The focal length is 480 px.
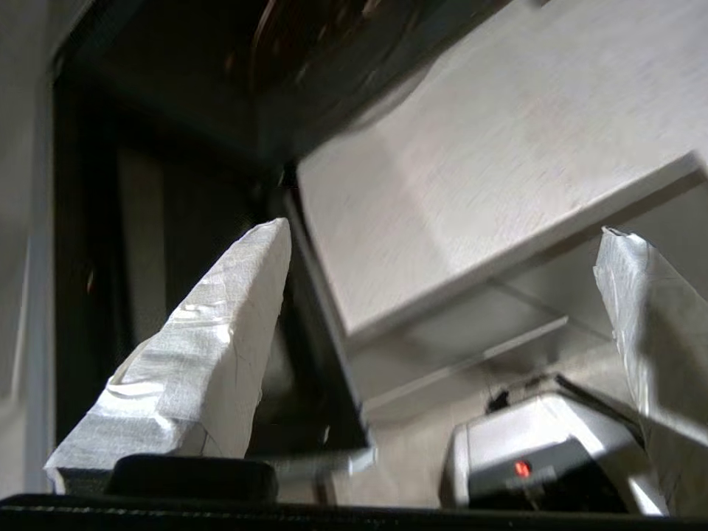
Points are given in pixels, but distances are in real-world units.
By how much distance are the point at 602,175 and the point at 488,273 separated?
0.429ft

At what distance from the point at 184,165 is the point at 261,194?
104 mm

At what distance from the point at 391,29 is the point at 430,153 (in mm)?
142

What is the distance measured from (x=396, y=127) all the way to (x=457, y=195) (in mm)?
128

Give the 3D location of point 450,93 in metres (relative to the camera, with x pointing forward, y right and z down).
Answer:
(0.503, 0.104, -0.186)

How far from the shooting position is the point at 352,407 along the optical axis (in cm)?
49.1

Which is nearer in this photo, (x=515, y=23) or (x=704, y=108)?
(x=704, y=108)

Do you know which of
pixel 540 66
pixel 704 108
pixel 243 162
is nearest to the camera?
pixel 704 108

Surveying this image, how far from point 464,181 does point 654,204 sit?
17.3 cm

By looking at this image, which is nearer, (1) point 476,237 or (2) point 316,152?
(1) point 476,237

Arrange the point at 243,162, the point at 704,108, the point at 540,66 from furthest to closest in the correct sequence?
the point at 243,162
the point at 540,66
the point at 704,108

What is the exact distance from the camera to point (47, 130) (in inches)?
17.37

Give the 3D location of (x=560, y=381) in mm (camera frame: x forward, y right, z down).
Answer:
(1083, 490, 276)

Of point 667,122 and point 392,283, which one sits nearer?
point 667,122

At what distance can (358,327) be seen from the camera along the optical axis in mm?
523

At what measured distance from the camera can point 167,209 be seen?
0.51 m

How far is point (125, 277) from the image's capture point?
42.7 centimetres

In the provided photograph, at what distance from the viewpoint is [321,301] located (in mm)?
564

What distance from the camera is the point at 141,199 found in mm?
490

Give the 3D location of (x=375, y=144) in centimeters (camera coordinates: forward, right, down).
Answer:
(56.0, 2.6, -14.2)

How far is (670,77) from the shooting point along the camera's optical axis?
0.36 m

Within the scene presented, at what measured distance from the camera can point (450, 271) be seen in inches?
18.03

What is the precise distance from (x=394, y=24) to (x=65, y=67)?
0.32 metres
